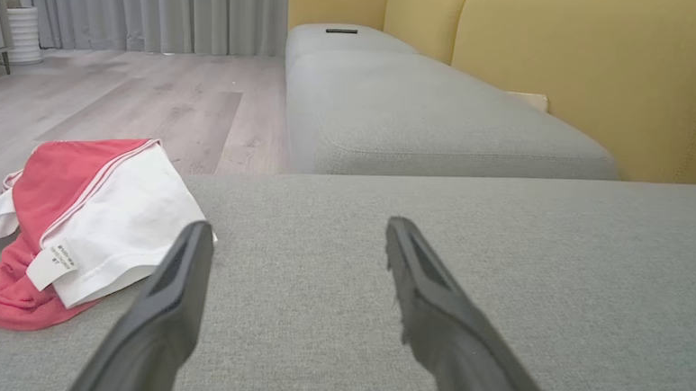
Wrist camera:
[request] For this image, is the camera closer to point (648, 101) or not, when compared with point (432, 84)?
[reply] yep
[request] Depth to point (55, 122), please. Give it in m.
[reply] 1.752
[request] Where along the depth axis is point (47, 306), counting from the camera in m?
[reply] 0.271
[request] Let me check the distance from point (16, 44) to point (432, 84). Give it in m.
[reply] 3.001
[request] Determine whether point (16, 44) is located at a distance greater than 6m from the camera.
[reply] nope
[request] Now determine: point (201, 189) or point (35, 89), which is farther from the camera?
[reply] point (35, 89)
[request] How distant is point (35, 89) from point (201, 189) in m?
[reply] 2.413
